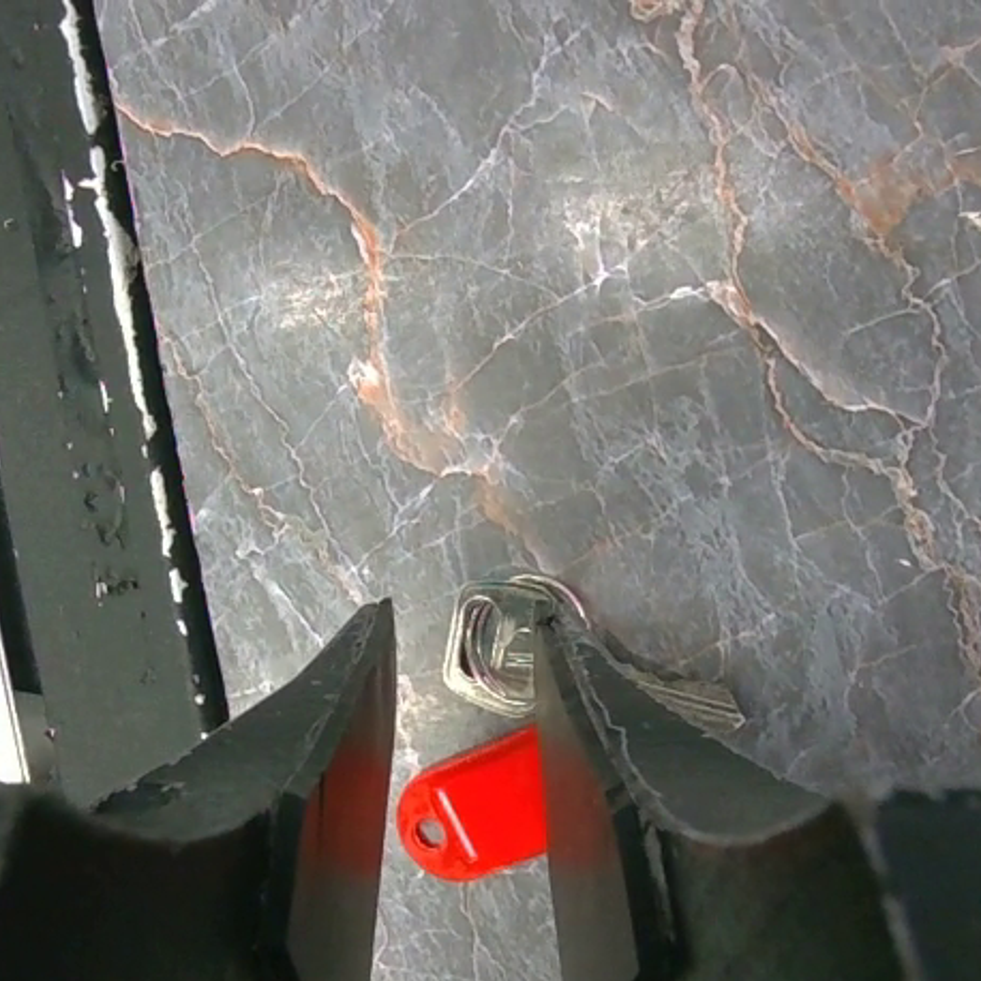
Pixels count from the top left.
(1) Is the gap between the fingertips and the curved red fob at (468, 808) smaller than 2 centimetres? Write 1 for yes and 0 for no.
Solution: 0
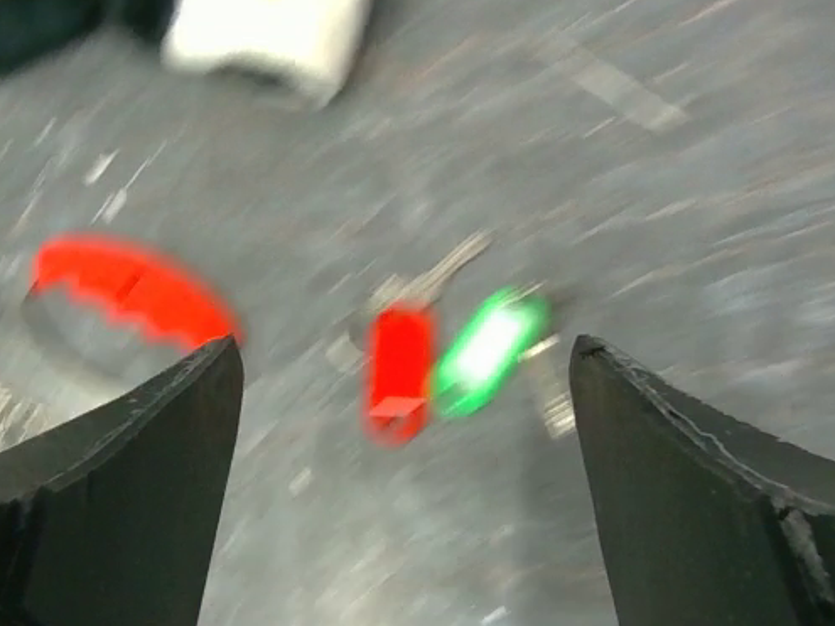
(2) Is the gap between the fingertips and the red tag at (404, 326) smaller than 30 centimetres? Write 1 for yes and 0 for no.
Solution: 1
